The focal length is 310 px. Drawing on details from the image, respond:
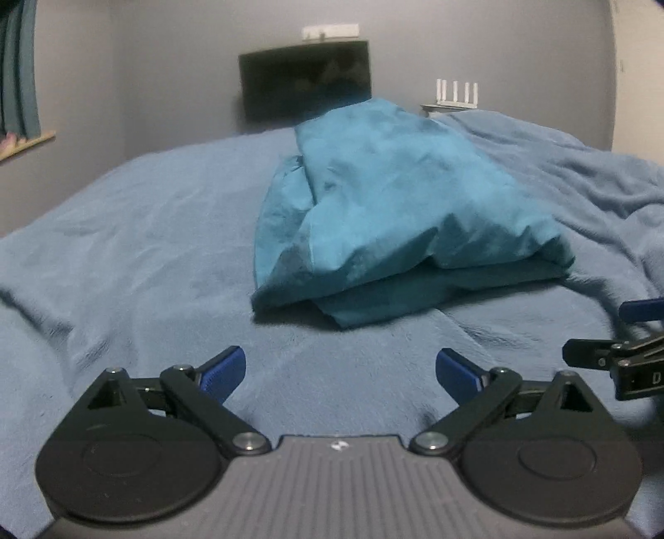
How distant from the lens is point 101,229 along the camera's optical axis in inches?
16.46

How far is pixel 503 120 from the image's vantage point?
0.776m

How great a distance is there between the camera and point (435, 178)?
29.8 centimetres

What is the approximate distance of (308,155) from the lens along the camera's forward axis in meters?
0.373

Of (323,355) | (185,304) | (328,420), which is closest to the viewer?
(328,420)

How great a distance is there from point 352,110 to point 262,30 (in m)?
1.769

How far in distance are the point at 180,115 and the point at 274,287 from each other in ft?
7.330

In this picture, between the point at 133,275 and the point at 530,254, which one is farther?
the point at 133,275

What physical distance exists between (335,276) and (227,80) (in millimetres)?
2111

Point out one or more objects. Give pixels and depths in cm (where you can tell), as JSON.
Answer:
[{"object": "teal garment", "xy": [399, 199]}, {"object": "blue fleece blanket", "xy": [137, 232], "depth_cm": 39.8}]

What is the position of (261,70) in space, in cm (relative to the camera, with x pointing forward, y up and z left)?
(153.1, 125.5, 41.9)

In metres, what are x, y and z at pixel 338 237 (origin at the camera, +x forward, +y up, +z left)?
(0.243, 0.031, -0.006)

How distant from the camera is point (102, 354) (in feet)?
0.688

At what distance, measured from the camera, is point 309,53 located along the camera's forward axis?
1477 millimetres

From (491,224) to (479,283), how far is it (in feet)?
0.184

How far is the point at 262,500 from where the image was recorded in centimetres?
4.5

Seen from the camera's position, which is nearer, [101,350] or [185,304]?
[101,350]

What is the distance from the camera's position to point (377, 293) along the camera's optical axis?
0.250 m
